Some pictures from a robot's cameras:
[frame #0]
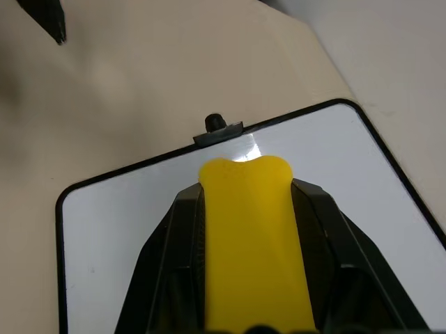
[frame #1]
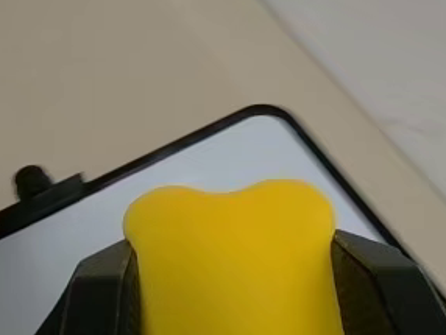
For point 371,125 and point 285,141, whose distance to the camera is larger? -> point 371,125
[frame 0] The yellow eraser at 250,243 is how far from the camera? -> 83 millimeters
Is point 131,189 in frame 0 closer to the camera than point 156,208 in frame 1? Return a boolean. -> false
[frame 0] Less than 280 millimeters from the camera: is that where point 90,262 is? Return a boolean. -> true
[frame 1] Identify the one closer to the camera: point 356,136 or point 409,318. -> point 409,318
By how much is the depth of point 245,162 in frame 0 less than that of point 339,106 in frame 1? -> 534 millimeters
